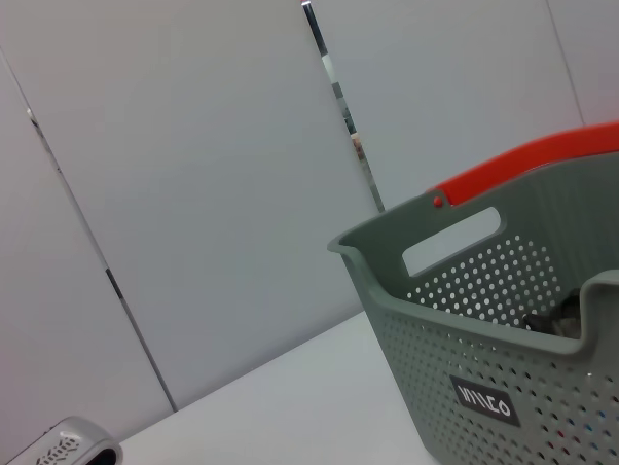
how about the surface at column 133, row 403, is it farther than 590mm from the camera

Yes

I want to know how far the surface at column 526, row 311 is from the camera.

569mm

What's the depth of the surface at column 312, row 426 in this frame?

639mm

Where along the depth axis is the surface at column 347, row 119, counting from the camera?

911mm

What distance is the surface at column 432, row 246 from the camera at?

874mm

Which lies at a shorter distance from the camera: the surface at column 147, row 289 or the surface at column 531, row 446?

The surface at column 531, row 446

